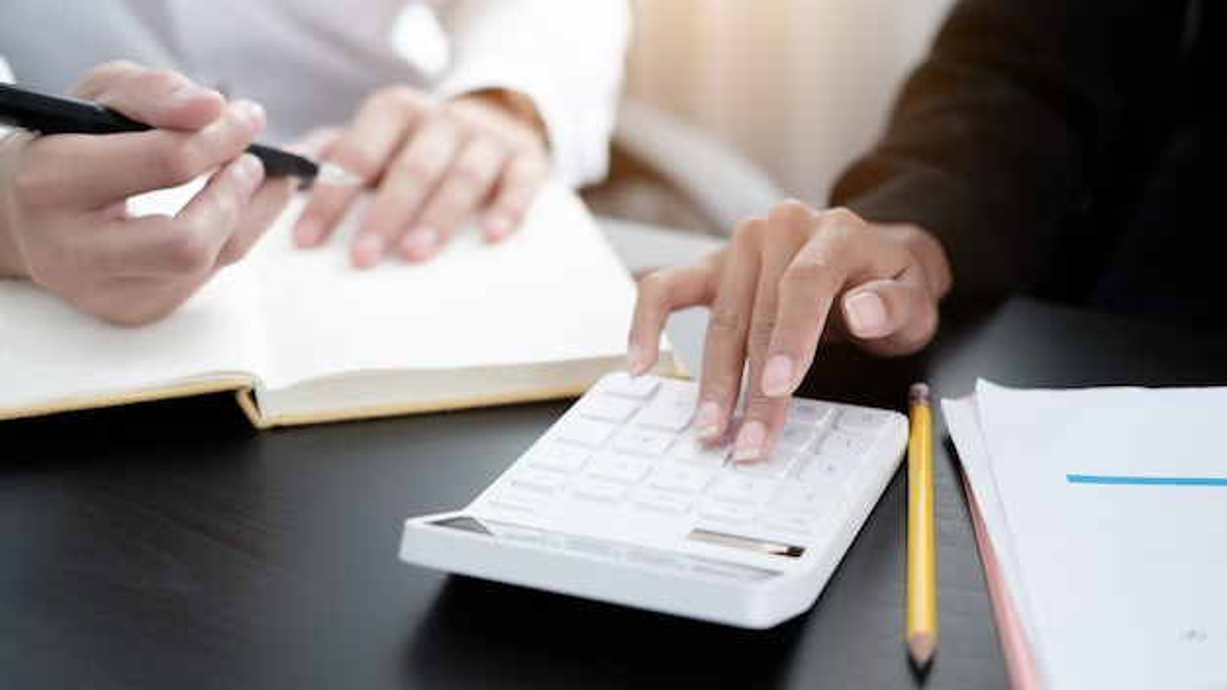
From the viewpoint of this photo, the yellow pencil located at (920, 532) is 0.687 meters away.
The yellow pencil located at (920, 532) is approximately 0.008 meters in width.
